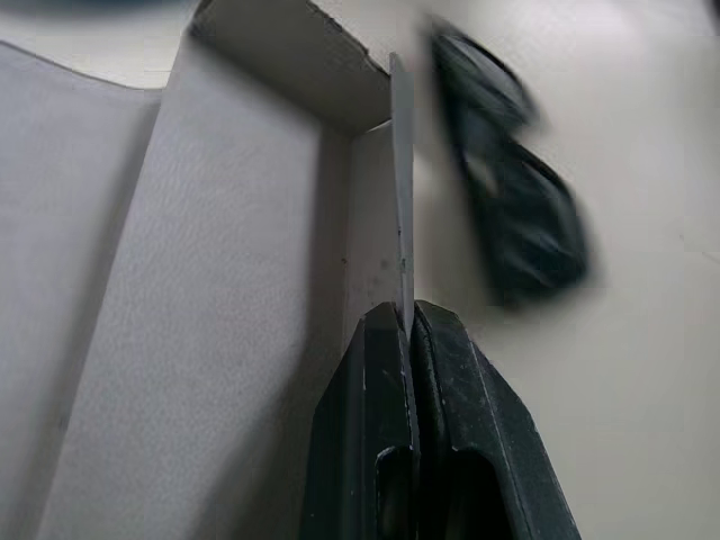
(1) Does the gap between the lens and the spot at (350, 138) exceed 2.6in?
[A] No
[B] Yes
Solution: [B]
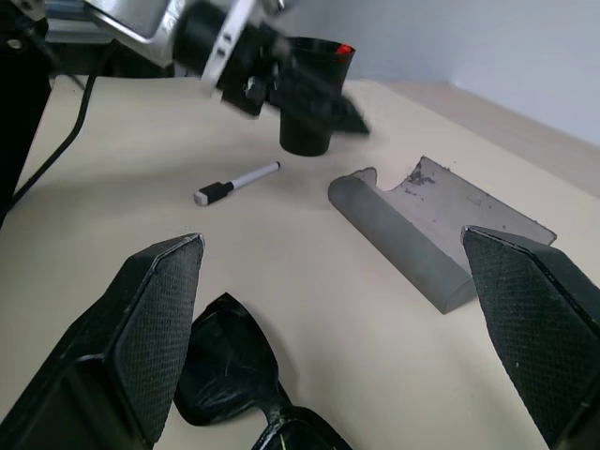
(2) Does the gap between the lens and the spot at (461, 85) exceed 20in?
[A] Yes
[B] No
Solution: [A]
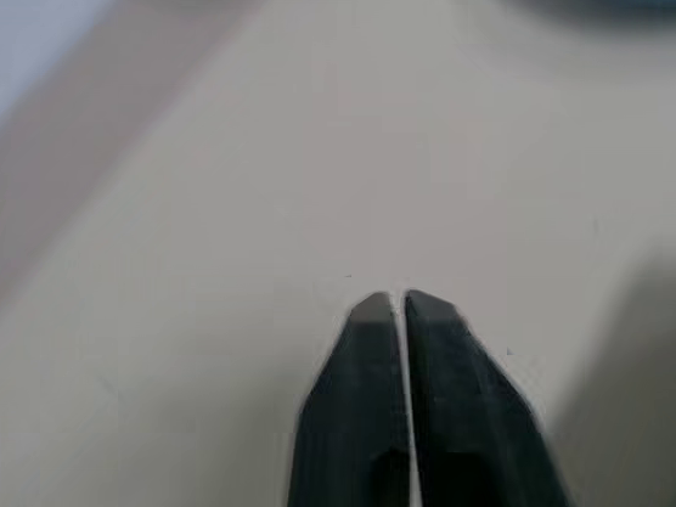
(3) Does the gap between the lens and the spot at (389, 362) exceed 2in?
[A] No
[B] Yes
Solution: [B]
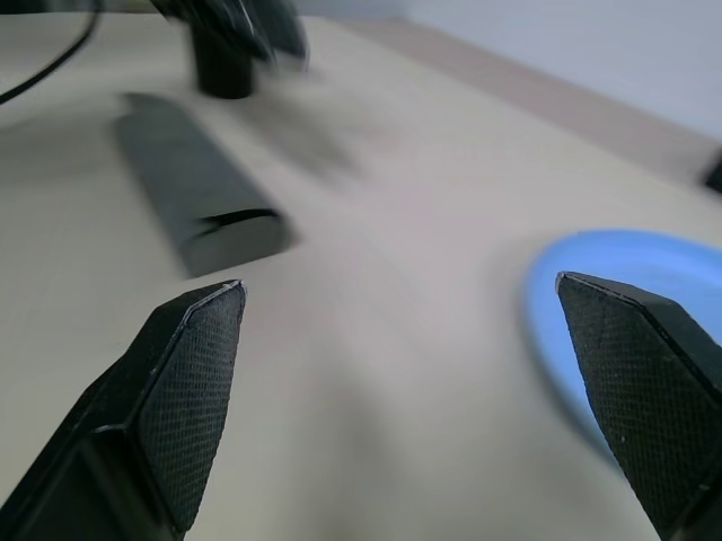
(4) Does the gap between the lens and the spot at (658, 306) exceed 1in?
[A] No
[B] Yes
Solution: [B]
